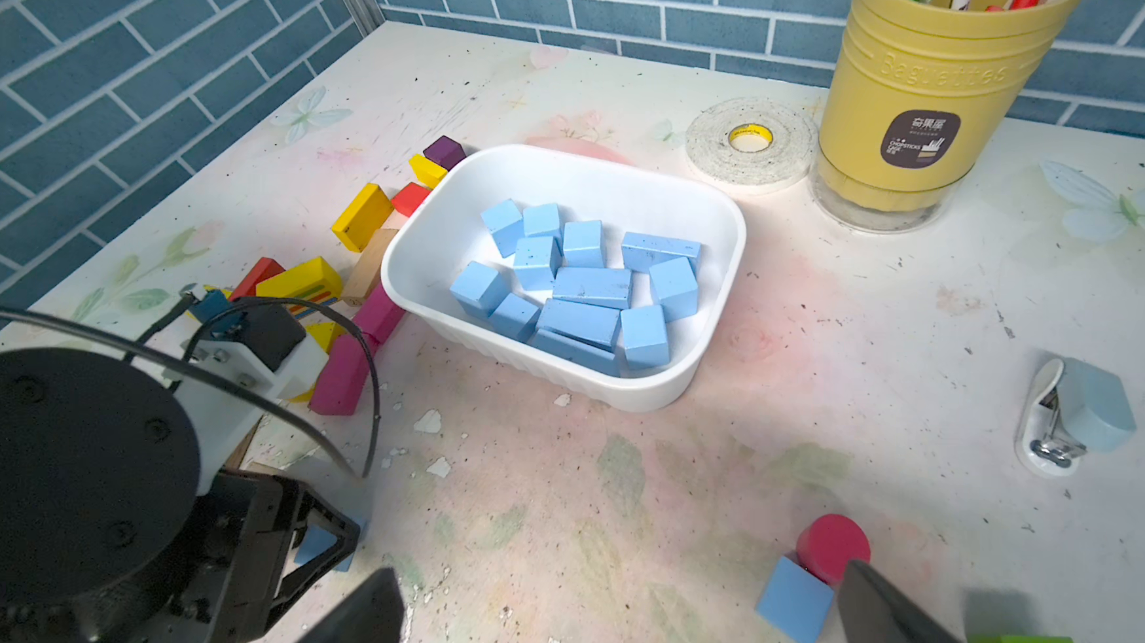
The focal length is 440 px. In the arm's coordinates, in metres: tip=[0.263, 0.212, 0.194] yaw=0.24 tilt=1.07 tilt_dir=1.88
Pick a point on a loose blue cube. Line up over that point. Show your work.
Loose blue cube: pixel (795, 610)
Going straight down, the gripper lands at: (656, 628)
Gap right in the picture ≈ 0.073 m
Gap up in the picture ≈ 0.007 m
Picture right, in the arm's axes = (cos(yaw), sin(yaw)) = (cos(0.24), sin(0.24)) = (0.971, 0.238)
Picture up, in the arm's axes = (-sin(yaw), cos(yaw)) = (-0.238, 0.971)
Move = gap right × picture right + gap up × picture up = 0.073 × (0.971, 0.238) + 0.007 × (-0.238, 0.971) = (0.069, 0.024) m
Target = tip + move = (0.263, 0.212) + (0.069, 0.024) = (0.332, 0.236) m
Length of the move = √(0.069² + 0.024²) = 0.073 m
Lined up already (within 0.02 m)? 0.073 ≥ 0.02, so no
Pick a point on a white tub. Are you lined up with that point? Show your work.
White tub: pixel (586, 175)
Going straight down, the gripper lands at: (656, 628)
Gap right in the picture ≈ -0.039 m
Gap up in the picture ≈ 0.295 m
Picture right, in the arm's axes = (cos(yaw), sin(yaw)) = (cos(0.24), sin(0.24)) = (0.971, 0.238)
Picture up, in the arm's axes = (-sin(yaw), cos(yaw)) = (-0.238, 0.971)
Move = gap right × picture right + gap up × picture up = -0.039 × (0.971, 0.238) + 0.295 × (-0.238, 0.971) = (-0.108, 0.277) m
Target = tip + move = (0.263, 0.212) + (-0.108, 0.277) = (0.155, 0.489) m
Length of the move = √((-0.108)² + 0.277²) = 0.297 m
Lined up (within 0.02 m)? 0.297 ≥ 0.02, so no
